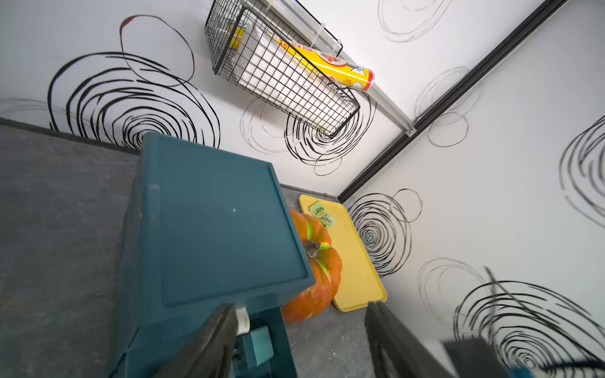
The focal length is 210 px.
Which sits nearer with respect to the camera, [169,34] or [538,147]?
[169,34]

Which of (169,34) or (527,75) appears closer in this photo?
(169,34)

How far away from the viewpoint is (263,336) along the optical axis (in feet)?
1.021

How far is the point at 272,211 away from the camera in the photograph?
305 mm

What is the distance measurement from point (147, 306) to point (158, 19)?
442mm

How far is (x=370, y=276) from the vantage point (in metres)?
0.740

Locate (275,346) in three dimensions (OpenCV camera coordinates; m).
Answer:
(-0.037, 0.215, 0.313)

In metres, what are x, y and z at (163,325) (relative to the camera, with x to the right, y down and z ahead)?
(-0.107, 0.098, 0.165)

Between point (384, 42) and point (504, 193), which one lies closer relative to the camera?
point (384, 42)

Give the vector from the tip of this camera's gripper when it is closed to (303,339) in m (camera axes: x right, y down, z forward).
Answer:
(0.007, 0.252, 0.364)

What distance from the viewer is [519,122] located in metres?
0.601

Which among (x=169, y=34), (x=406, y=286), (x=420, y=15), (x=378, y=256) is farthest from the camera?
(x=378, y=256)

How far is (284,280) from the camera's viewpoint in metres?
0.246

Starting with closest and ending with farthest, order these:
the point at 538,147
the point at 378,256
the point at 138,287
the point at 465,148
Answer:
the point at 138,287
the point at 538,147
the point at 465,148
the point at 378,256

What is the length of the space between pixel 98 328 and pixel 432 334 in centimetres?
84.7

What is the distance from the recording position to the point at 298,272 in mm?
268

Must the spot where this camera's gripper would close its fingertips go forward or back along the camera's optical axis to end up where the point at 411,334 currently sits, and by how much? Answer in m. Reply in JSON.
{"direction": "back", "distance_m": 0.024}

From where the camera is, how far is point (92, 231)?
13.70 inches

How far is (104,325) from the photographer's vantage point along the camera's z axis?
0.294 m

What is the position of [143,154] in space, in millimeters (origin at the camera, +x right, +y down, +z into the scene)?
(-176, -39, 237)

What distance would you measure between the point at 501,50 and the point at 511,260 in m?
0.579

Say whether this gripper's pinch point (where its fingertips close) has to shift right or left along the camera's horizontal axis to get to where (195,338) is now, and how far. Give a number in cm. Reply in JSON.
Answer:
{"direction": "left", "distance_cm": 3.5}

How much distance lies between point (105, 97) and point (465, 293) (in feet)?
3.349

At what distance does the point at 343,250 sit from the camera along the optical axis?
28.88 inches

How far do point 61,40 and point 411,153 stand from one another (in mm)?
950

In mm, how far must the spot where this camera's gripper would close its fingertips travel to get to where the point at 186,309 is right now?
125

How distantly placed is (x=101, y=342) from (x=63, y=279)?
100 mm
